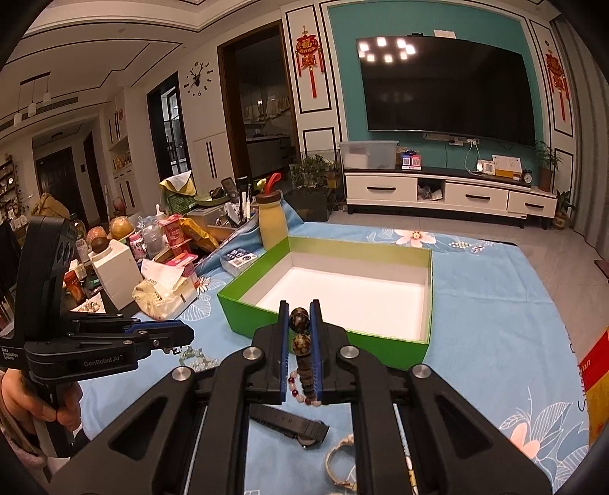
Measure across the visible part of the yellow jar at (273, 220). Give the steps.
Real size ≈ 6.5 cm
Edges: (258, 223), (285, 218)
Apparent size = √((285 - 258)² + (223 - 218)²) = 27 px
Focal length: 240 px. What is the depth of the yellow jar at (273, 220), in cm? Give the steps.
Depth = focal length · real size / apparent size = 240 · 6.5 / 27 = 57.8 cm
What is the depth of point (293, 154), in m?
3.932
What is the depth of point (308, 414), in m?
0.209
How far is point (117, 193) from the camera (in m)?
3.352
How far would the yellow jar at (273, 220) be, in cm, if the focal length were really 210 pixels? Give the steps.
Depth = focal length · real size / apparent size = 210 · 6.5 / 27 = 50.6 cm
